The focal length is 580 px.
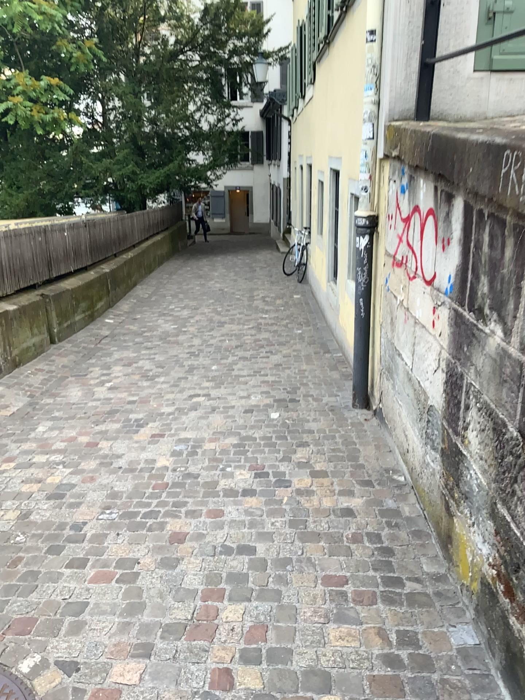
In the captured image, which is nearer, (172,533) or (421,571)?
(421,571)

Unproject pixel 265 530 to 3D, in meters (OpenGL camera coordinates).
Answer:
(0.02, -0.88, -2.71)

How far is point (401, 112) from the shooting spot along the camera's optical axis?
344 cm

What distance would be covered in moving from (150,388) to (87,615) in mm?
2745

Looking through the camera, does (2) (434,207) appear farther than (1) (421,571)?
Yes

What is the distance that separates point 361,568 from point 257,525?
1.83 ft

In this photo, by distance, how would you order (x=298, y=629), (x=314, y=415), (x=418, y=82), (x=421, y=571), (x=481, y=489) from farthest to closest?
(x=314, y=415), (x=418, y=82), (x=421, y=571), (x=298, y=629), (x=481, y=489)

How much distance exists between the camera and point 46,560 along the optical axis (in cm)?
253

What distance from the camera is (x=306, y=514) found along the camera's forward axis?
285cm

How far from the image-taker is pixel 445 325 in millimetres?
2430

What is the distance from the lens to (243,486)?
315cm

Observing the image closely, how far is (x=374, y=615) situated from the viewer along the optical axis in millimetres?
2131

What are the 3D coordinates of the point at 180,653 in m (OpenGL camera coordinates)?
(-0.27, -1.05, -1.97)

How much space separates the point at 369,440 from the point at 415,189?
156cm

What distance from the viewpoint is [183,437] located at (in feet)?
12.6

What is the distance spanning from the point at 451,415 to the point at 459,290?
508 mm

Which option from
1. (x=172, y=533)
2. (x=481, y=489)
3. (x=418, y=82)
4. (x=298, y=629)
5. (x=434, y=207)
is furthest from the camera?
(x=418, y=82)

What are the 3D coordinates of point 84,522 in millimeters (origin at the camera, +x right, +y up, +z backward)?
(-858, -874, -2830)

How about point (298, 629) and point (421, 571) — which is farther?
point (421, 571)

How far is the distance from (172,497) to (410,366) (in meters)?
1.44

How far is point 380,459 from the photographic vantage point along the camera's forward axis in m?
3.39

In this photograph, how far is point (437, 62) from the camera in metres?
3.38

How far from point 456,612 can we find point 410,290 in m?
1.65
